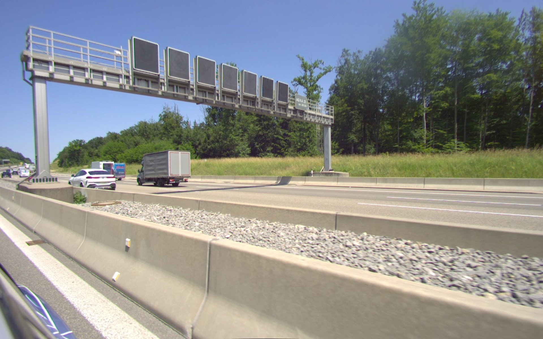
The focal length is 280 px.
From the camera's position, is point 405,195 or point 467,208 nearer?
point 467,208

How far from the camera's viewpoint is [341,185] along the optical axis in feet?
82.3

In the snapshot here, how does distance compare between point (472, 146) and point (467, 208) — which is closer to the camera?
point (467, 208)

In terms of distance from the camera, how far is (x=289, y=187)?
2628 centimetres

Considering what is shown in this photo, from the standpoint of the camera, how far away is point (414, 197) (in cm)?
1459

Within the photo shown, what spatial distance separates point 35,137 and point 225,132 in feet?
171

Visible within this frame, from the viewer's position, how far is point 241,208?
445 inches

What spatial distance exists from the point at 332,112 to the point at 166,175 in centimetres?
1788

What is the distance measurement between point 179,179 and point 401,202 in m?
19.0

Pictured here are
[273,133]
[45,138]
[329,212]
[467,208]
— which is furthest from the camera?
[273,133]

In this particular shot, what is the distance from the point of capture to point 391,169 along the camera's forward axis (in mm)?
27642

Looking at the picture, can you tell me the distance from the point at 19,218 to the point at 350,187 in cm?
2102

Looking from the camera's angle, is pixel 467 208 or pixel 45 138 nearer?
pixel 467 208

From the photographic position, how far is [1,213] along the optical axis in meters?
10.9

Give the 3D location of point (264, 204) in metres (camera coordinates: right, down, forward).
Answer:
(-0.13, 1.53, 12.48)

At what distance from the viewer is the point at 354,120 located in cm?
5562

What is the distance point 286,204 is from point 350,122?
4751 cm

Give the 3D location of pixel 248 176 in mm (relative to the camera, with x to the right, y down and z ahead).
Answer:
(-2579, 1039, 38082)

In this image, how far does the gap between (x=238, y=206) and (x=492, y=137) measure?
66455 millimetres

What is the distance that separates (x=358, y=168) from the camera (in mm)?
29517

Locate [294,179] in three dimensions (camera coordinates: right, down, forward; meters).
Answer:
(2.74, 1.04, 28.64)

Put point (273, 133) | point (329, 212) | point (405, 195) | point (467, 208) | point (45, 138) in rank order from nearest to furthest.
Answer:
point (329, 212)
point (467, 208)
point (45, 138)
point (405, 195)
point (273, 133)

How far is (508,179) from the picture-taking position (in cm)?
1765
